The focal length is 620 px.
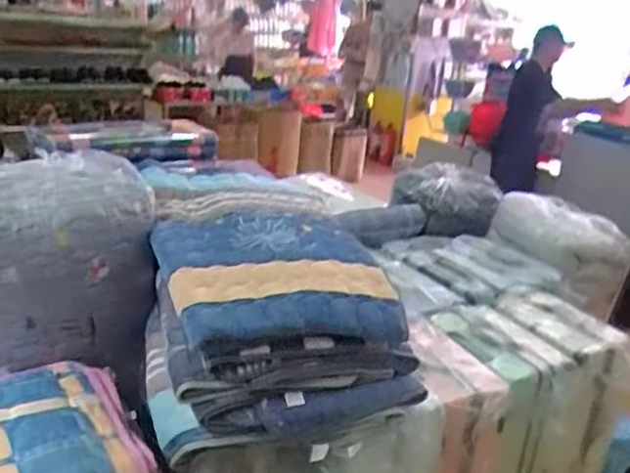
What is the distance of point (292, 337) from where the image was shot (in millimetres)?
1340

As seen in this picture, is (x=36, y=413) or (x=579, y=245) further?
(x=579, y=245)

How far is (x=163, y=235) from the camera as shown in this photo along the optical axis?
1.601 meters

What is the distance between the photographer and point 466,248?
2.795 m

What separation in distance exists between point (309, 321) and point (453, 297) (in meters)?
1.017

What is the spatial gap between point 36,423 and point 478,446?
1.199 meters

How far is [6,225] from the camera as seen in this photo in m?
1.509

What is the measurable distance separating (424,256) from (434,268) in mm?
64

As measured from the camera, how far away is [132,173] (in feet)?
5.799

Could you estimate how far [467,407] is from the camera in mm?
1592

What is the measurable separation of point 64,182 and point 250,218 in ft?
1.782

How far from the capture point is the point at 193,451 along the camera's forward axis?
1.337m

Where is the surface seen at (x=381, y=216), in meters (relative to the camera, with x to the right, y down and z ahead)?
(0.307, -0.093, 2.868)

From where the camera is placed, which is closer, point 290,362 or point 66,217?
point 290,362

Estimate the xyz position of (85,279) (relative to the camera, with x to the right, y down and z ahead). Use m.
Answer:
(-0.589, 0.109, 1.583)

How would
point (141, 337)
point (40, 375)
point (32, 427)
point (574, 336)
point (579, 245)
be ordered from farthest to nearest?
point (579, 245), point (574, 336), point (141, 337), point (40, 375), point (32, 427)

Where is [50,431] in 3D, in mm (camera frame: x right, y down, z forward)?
(-556, 410, 1295)

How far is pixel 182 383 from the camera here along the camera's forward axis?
1.335m

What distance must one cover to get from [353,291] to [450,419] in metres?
0.448

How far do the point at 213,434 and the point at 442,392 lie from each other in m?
0.686

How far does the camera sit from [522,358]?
193.0 centimetres

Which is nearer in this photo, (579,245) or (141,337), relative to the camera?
(141,337)

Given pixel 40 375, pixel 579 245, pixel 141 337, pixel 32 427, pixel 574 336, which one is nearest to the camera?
pixel 32 427
